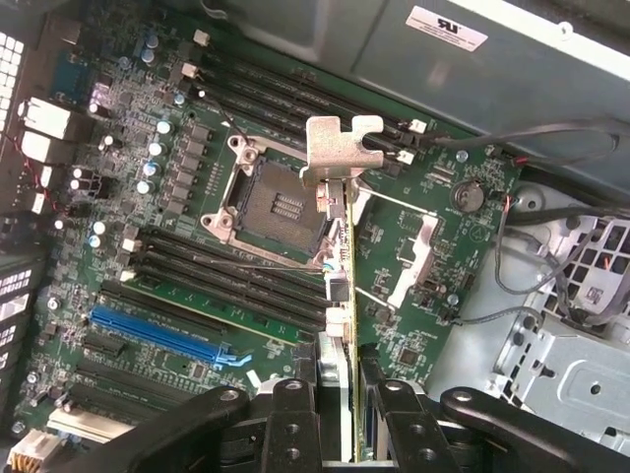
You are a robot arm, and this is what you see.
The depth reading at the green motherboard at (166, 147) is 25.6 centimeters.
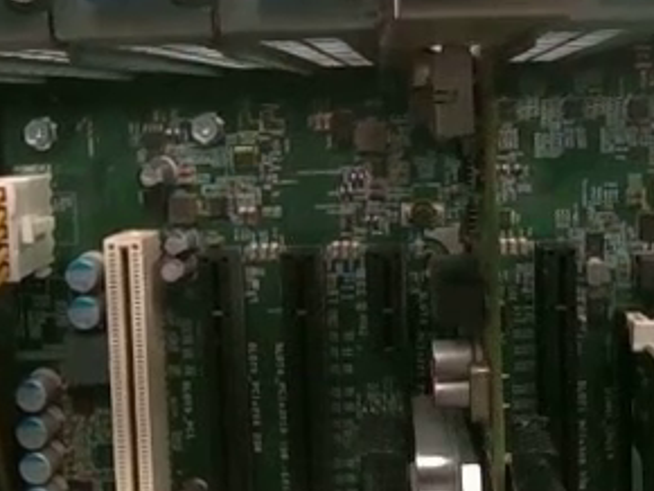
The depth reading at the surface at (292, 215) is 22.2 centimeters.
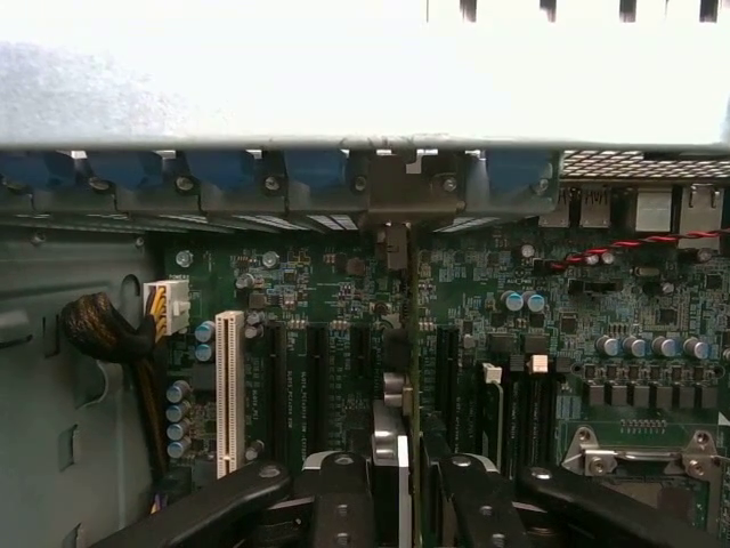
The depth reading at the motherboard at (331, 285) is 21.5 centimeters.
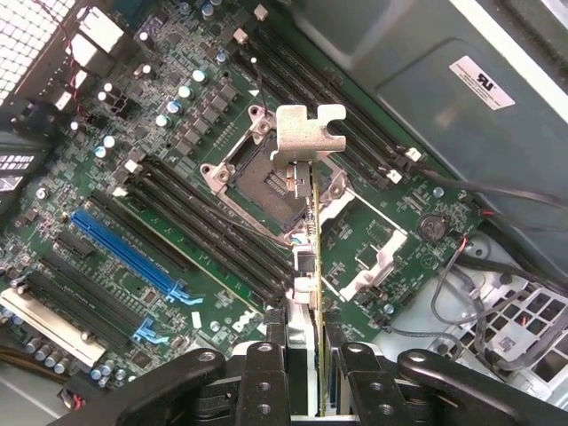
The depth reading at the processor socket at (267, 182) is 26.3 centimeters.
